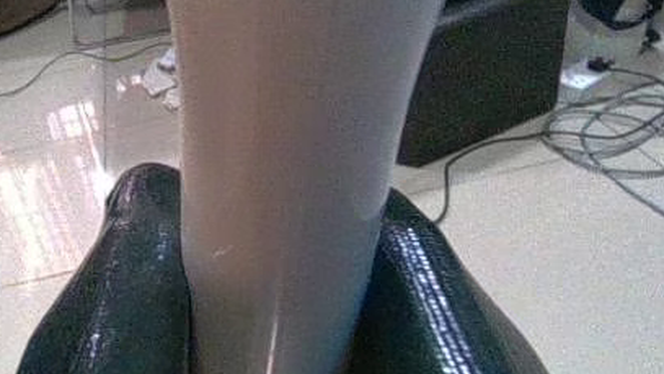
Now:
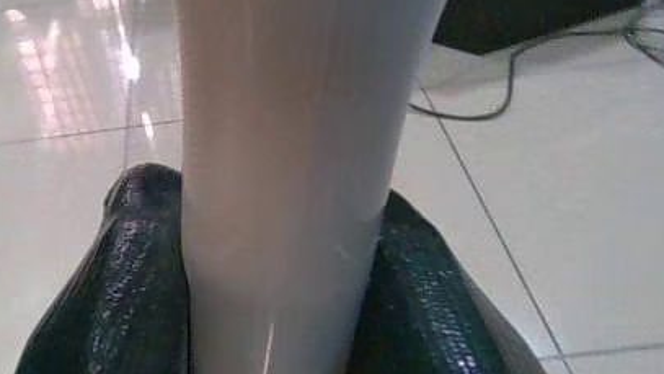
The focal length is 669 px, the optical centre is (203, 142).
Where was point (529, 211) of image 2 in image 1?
hidden
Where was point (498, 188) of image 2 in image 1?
hidden
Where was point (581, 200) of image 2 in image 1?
[518, 295]
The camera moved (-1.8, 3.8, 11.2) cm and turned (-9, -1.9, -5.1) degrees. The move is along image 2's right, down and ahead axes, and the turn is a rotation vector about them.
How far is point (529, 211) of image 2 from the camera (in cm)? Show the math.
Match in image 1: hidden, so can't triangulate
Estimated depth ≈ 88.4 cm
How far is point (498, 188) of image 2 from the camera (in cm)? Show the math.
Match in image 1: hidden, so can't triangulate
Estimated depth ≈ 91.8 cm
